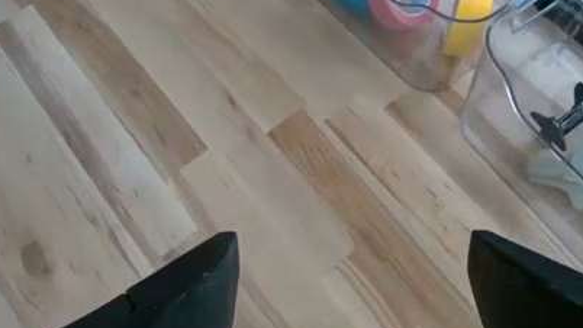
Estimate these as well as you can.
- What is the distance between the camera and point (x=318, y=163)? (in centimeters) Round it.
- Depth: 38 cm.
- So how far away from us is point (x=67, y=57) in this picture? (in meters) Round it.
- 0.43 m from the camera.
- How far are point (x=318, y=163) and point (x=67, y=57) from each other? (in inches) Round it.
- About 10 in, straight-line.
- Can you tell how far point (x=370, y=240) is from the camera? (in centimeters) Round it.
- Depth: 36 cm.
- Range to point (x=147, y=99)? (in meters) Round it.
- 0.41 m from the camera.
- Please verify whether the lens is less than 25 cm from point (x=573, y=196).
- no
